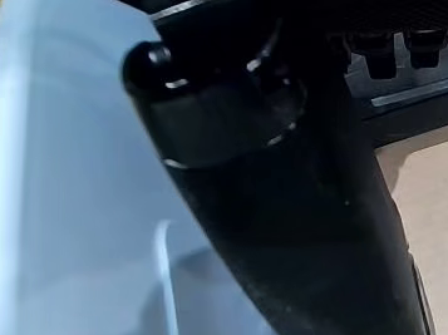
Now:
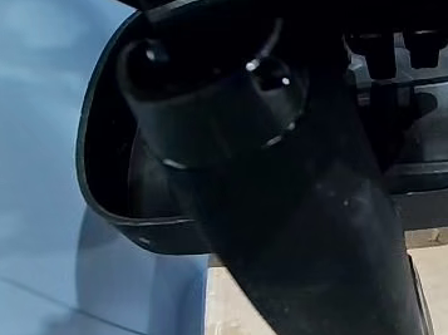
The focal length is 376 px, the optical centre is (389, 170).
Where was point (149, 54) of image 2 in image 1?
on the gripper
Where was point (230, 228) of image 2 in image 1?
on the gripper
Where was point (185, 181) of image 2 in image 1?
on the gripper
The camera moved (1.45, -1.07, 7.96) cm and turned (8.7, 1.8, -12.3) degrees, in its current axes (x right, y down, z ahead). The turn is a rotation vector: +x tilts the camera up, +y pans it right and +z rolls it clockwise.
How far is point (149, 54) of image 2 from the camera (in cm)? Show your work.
Match in image 1: it moves with the camera, so can't triangulate
Estimated depth ≈ 5.3 cm
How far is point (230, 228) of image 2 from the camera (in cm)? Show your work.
Match in image 1: it moves with the camera, so can't triangulate
Estimated depth ≈ 6.2 cm
